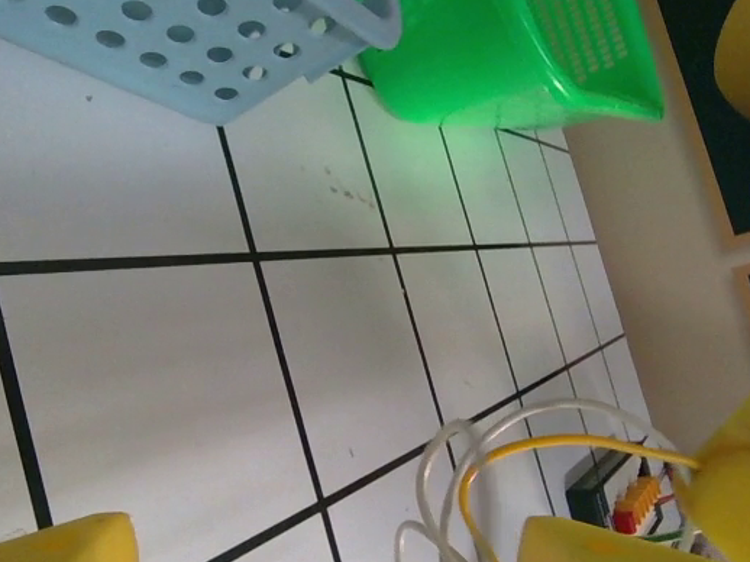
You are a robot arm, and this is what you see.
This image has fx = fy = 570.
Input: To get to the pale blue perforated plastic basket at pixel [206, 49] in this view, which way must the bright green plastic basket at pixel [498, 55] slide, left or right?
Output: left
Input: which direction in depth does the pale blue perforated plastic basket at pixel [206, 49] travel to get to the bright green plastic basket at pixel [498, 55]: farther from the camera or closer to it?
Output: farther
